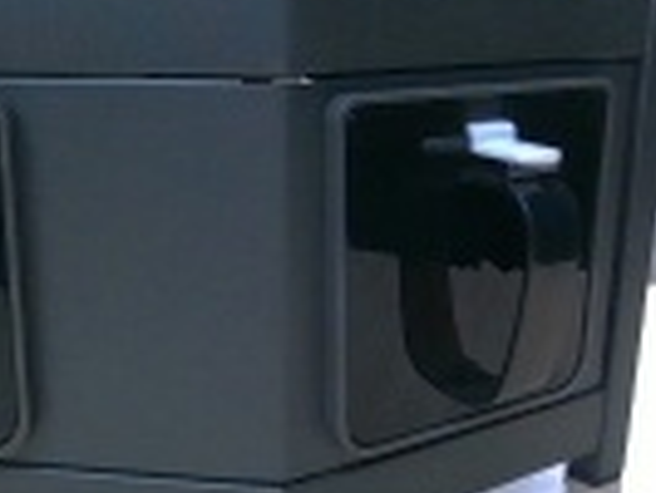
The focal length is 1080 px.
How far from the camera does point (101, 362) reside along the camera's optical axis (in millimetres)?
231

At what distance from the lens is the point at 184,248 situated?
0.22 m

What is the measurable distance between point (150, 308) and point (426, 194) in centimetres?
6.4

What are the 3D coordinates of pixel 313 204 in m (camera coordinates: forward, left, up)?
(0.218, 0.003, 0.008)

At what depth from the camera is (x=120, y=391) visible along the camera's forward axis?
0.23 metres

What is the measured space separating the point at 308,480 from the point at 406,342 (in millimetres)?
38

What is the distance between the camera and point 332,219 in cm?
22.1

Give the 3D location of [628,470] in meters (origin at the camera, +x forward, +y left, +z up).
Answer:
(0.305, -0.086, -0.065)

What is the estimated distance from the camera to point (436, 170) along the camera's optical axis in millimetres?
234

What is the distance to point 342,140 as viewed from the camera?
218 millimetres

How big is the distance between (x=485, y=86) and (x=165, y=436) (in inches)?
4.08

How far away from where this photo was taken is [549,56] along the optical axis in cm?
25.1

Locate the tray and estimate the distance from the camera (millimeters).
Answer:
(160,184), 219 millimeters

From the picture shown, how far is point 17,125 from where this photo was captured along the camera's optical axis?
225 millimetres
